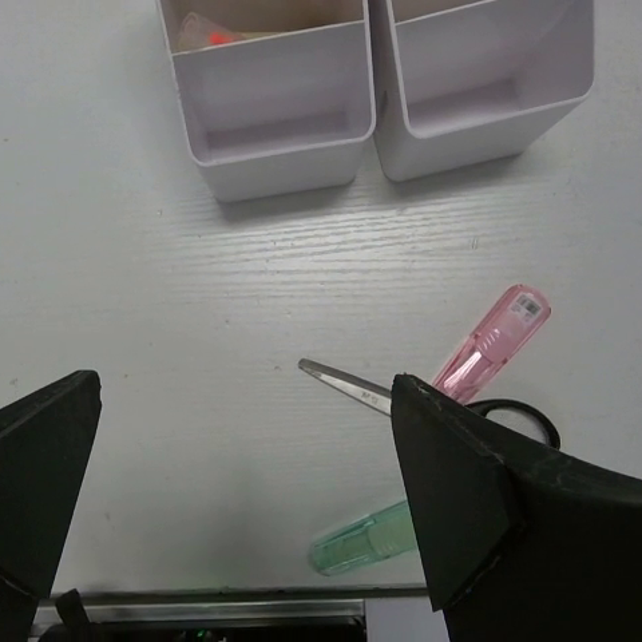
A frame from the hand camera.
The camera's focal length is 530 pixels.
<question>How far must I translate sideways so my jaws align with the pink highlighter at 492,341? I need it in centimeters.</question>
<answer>Estimate: 14 cm to the right.</answer>
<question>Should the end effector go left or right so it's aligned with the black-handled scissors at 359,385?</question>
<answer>Right, as far as I can tell.</answer>
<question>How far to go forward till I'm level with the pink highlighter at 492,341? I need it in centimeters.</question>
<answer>The pink highlighter at 492,341: 11 cm.</answer>
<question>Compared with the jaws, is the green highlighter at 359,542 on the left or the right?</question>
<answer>From what I can see, right.</answer>
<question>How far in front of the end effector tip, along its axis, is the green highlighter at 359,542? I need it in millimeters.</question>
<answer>15 mm forward.</answer>
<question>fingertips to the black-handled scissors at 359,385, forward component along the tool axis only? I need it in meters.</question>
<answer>Around 0.09 m to go.</answer>
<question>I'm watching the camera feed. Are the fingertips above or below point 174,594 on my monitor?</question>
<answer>The fingertips appear above point 174,594 in the photo.</answer>
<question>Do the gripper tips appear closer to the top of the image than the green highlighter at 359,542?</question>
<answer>Yes.</answer>
